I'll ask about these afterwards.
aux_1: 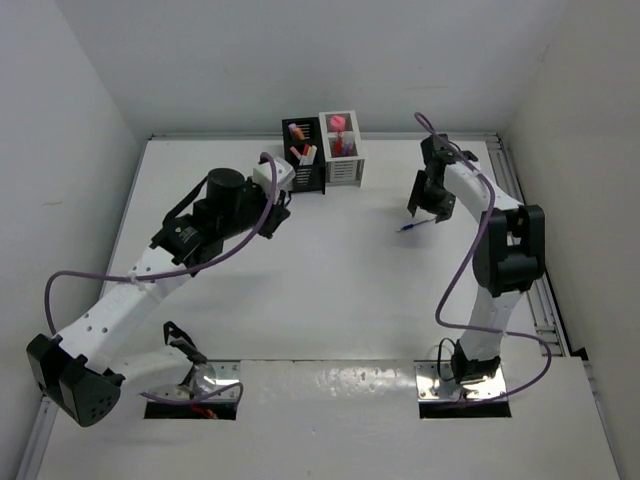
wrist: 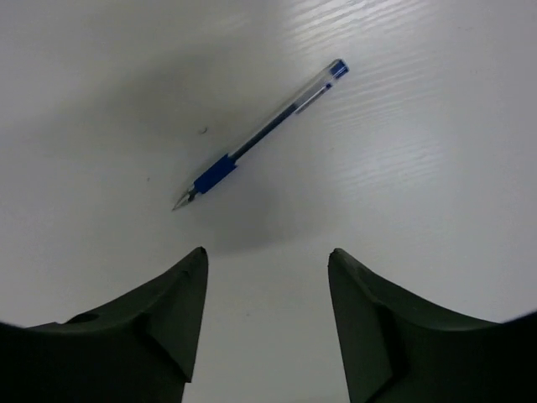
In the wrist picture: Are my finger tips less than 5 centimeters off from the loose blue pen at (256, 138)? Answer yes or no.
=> No.
